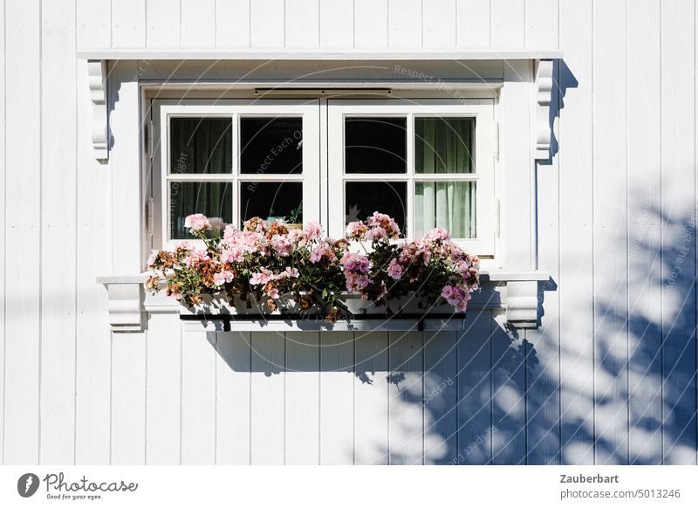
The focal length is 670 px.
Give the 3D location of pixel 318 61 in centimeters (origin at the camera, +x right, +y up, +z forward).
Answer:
(-13, 86, 299)

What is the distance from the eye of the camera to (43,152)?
3.02 meters

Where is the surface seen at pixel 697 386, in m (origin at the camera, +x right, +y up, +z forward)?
(1.62, -0.61, 3.12)

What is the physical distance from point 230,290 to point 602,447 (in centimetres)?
186

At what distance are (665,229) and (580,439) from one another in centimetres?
105

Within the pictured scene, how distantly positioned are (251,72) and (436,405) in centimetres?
173

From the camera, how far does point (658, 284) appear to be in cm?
310

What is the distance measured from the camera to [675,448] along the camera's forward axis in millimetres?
3135

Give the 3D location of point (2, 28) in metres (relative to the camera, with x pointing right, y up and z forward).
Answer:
(-1.56, 1.01, 3.01)

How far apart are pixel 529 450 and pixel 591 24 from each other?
1974mm

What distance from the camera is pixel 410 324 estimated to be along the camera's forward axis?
2820 mm

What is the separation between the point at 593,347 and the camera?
10.1 feet

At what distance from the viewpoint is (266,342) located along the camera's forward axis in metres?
3.04

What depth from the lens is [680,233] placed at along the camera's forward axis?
3.10m

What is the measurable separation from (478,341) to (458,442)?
1.57 ft

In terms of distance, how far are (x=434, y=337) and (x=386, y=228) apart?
59 cm

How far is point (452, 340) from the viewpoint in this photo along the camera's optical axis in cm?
306

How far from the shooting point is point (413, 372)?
3.06m
